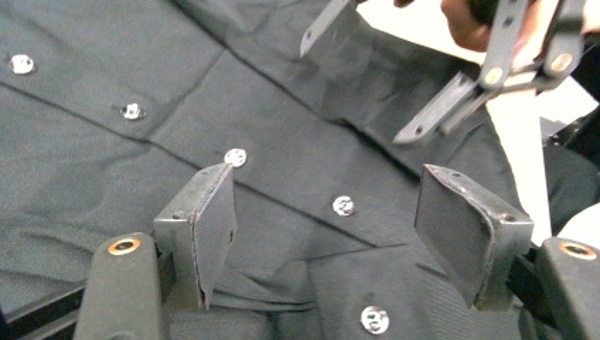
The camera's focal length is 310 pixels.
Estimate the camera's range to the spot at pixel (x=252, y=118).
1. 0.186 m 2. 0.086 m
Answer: 1.
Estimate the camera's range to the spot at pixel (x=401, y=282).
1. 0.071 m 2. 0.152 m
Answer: 2.
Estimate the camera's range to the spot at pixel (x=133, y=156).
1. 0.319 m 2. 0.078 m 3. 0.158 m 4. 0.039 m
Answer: 3.
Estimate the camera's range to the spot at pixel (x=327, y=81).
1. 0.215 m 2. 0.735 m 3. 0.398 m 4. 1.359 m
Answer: 1.
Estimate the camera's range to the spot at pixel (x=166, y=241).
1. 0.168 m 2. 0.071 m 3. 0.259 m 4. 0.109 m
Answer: 2.
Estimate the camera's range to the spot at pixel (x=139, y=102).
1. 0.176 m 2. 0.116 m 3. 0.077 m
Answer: 1.
